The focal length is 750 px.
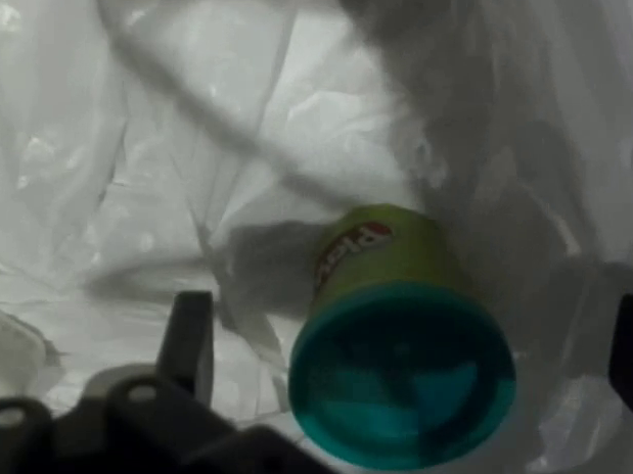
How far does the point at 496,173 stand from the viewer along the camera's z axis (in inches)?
8.04

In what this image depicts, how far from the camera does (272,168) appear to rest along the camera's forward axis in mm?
206

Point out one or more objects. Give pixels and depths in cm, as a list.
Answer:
- teal-lidded cup (401,344): 17.6 cm

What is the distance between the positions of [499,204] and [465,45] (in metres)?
0.046

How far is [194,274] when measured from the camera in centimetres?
22.3

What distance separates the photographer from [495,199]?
208mm

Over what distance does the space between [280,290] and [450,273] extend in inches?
2.33

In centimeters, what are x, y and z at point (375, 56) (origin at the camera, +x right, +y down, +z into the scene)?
(1.5, -4.6, 19.0)

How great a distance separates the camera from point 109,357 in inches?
9.35

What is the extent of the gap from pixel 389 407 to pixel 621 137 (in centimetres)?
9.3

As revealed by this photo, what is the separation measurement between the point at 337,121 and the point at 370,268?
4.3 cm

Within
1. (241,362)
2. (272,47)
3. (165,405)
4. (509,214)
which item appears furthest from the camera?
(241,362)

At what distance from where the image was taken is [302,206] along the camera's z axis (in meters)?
0.212

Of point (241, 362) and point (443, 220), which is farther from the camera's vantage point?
point (241, 362)

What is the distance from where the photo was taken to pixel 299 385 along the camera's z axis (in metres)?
0.178

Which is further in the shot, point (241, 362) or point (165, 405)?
point (241, 362)

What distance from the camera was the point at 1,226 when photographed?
214 millimetres

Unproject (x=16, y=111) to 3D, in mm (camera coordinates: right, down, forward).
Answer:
(-81, -34, 197)
